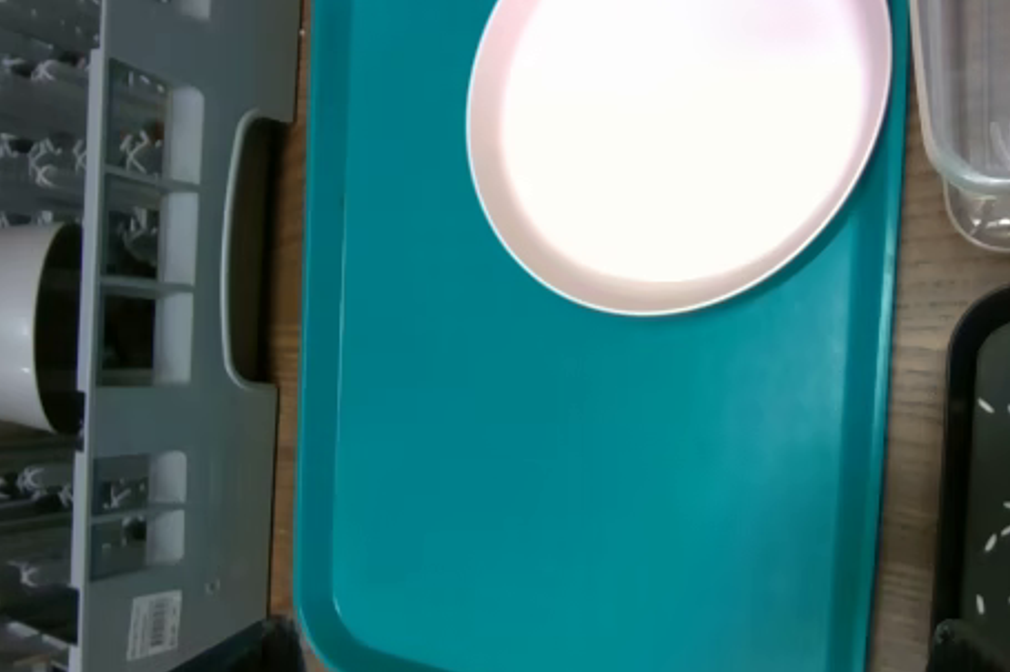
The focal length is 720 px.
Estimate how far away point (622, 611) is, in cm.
33.3
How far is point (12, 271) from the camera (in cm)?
35.5
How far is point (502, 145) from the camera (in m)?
0.340
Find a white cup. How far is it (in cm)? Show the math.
Location: (3, 309)
Endpoints: (4, 229), (4, 420)
Apparent size = 420 - 229 = 191 px
Real size ≈ 9.9 cm
Depth = focal length · real size / apparent size = 720 · 9.9 / 191 = 37.3 cm
